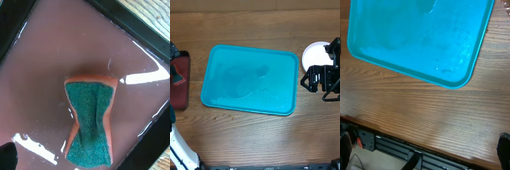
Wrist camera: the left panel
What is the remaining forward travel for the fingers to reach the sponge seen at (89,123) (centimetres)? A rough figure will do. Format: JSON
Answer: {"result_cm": 6}
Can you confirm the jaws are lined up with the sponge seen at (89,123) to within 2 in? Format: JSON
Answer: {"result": true}
